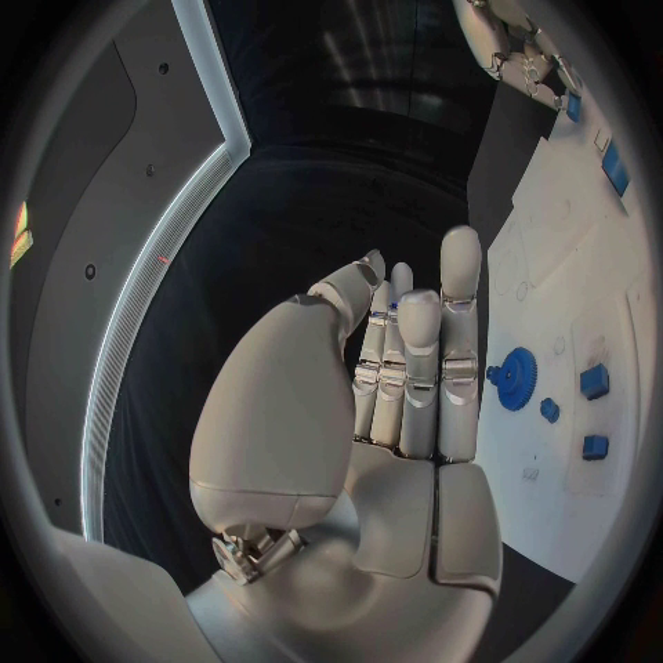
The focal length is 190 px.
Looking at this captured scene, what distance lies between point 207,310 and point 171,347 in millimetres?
285

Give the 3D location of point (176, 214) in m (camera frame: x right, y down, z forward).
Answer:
(-1.176, -0.713, 1.001)

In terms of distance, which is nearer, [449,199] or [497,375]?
[497,375]

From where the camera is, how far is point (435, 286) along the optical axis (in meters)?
0.653

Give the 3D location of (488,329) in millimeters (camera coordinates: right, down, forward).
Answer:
(281, -7, 276)

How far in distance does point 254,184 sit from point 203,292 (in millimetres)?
714

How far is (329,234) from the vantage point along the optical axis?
0.819 meters

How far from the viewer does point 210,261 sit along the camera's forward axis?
92.7 cm

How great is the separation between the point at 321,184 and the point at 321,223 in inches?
10.80

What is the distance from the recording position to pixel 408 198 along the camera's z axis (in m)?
0.820

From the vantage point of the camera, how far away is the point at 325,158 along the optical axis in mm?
1032

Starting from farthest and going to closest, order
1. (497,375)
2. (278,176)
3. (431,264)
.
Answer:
(278,176) > (431,264) > (497,375)

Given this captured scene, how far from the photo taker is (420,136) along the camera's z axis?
0.805m

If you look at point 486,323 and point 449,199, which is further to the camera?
point 449,199

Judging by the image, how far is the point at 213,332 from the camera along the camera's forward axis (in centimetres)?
76.9

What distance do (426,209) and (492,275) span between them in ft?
2.117

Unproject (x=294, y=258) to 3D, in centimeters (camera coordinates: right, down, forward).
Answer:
(-17.5, -26.9, 80.8)

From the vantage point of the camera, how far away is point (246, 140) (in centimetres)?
120.1

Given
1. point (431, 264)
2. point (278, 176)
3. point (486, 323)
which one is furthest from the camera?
point (278, 176)

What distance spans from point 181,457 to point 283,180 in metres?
1.349

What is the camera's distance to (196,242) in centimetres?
102.8

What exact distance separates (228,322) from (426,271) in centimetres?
85.7

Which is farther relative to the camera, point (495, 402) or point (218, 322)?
point (218, 322)
